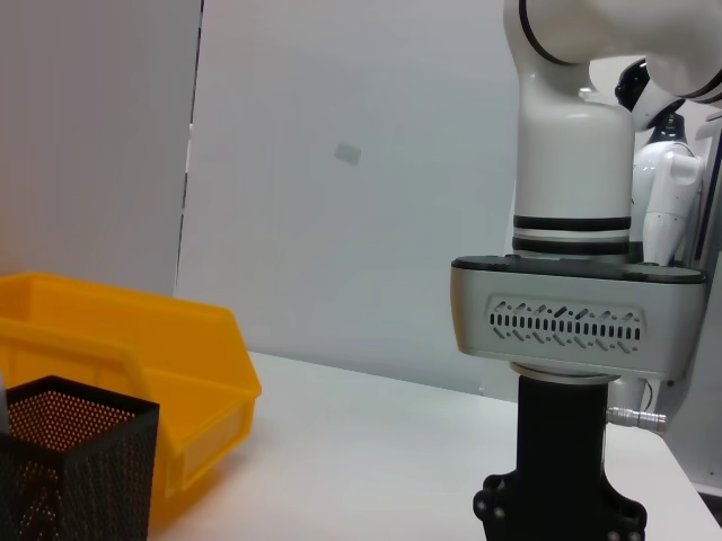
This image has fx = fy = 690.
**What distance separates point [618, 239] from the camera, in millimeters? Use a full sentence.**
Point [618, 239] has a depth from the camera of 324 millimeters.

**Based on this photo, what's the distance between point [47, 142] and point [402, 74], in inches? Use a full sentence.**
Measured in 3D, the distance from point [47, 142] to point [402, 74] is 15.7 inches.

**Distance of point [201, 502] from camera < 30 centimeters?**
No.

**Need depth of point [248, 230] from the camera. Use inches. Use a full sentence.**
Seen from the camera, point [248, 230] lies at a depth of 33.4 inches.

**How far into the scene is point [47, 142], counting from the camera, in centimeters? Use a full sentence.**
The estimated depth of point [47, 142] from the camera is 59.1 centimeters.

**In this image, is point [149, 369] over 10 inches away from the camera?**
Yes.

